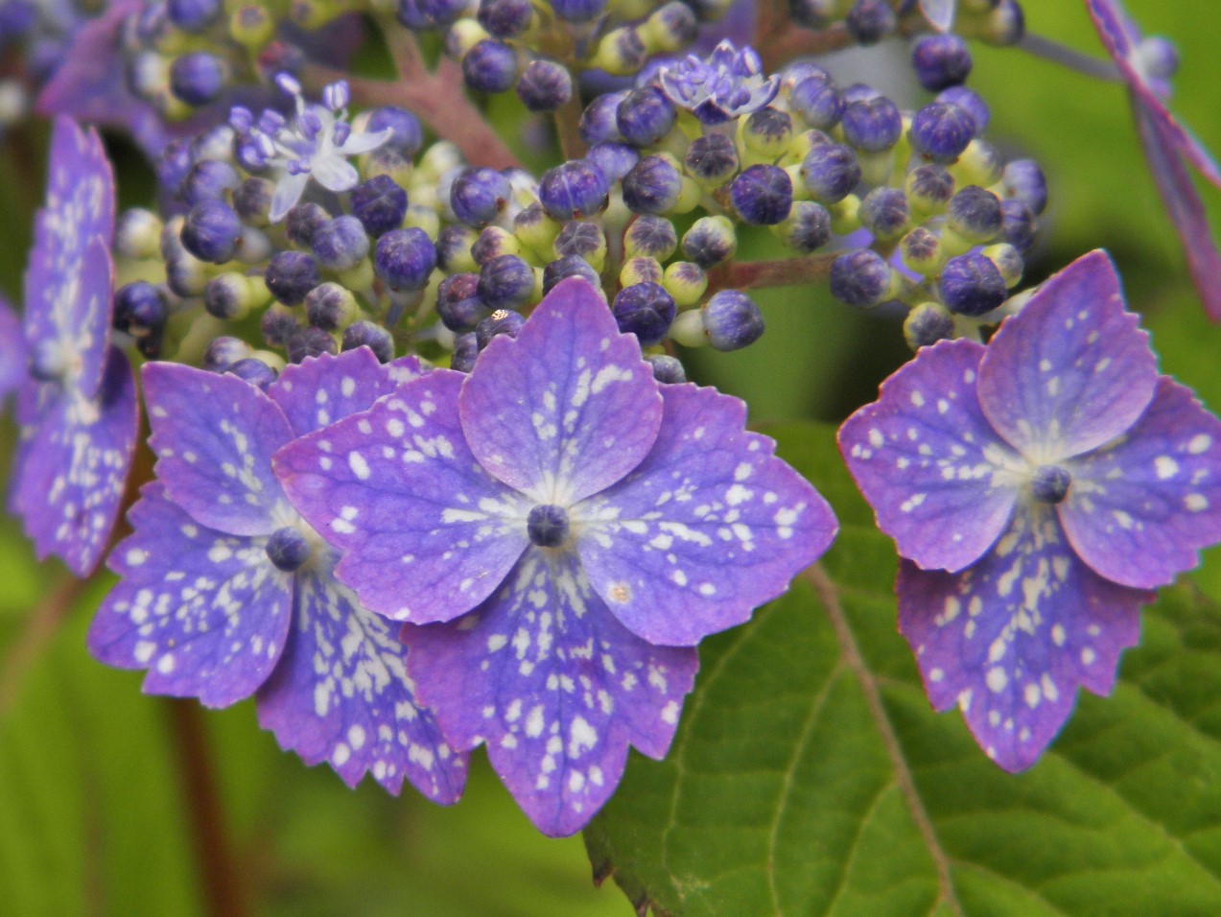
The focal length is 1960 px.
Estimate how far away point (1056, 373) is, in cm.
14.5
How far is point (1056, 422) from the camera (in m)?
0.146
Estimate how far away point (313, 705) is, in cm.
14.9
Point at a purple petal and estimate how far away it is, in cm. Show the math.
Pixel: (552, 690)
Edges: (406, 626), (660, 756)
Apparent span = √((660 − 406)² + (756 − 626)²) = 285 px
True span ≈ 2.1 cm
Depth = focal length × true span ÷ apparent span = 1960 × 2.1 ÷ 285 = 14.4 cm
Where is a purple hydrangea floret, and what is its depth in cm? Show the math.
Pixel: (554, 542)
Edges: (393, 396), (692, 670)
Apparent span = √((692 − 393)² + (670 − 396)²) = 406 px
True span ≈ 2.9 cm
Depth = focal length × true span ÷ apparent span = 1960 × 2.9 ÷ 406 = 14.0 cm
